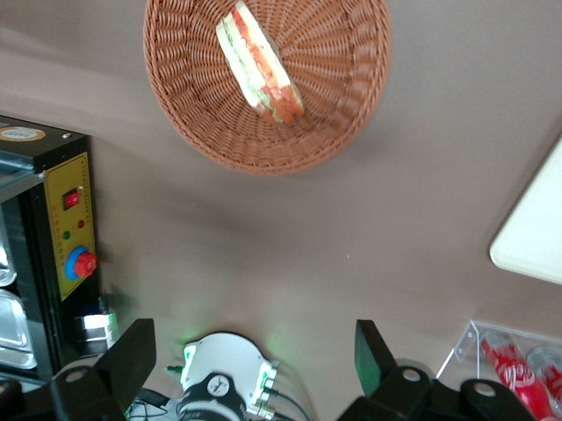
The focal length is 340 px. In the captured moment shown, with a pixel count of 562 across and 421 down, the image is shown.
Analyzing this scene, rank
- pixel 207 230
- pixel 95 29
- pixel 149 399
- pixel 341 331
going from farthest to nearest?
pixel 149 399
pixel 341 331
pixel 207 230
pixel 95 29

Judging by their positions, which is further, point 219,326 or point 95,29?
point 219,326

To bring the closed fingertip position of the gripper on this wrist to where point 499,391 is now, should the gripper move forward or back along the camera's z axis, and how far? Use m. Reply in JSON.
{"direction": "back", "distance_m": 0.070}

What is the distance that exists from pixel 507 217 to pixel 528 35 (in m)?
0.25

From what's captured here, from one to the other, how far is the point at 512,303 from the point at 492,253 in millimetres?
124

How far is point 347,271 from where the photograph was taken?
59.7cm

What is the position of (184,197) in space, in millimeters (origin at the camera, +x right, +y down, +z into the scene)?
(-164, -29, 566)

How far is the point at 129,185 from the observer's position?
1.861ft

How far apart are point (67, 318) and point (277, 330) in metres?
0.38

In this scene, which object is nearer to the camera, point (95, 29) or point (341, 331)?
point (95, 29)

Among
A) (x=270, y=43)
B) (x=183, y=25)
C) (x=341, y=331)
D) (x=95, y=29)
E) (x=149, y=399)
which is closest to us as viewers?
(x=270, y=43)

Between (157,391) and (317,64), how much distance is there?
816 millimetres

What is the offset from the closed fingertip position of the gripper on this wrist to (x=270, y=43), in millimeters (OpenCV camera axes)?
(-3, -242, 211)

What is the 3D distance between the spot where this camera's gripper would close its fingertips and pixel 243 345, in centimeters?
55.2

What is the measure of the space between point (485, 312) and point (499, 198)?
0.23 m

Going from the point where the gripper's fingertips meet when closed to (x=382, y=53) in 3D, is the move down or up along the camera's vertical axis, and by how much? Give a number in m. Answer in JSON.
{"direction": "up", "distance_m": 0.239}

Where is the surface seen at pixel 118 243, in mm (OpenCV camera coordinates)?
(-303, 52, 626)

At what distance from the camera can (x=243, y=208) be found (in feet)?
1.85

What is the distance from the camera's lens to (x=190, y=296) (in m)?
0.67

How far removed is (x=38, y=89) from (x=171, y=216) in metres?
0.27

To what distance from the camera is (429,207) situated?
1.721ft

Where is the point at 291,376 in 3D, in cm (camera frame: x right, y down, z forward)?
(1.9, 35.4, 74.2)

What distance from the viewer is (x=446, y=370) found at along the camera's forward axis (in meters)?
0.68

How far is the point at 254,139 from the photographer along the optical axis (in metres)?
0.49

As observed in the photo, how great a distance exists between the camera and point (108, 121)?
52.0 cm

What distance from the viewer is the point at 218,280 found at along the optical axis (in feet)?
2.10
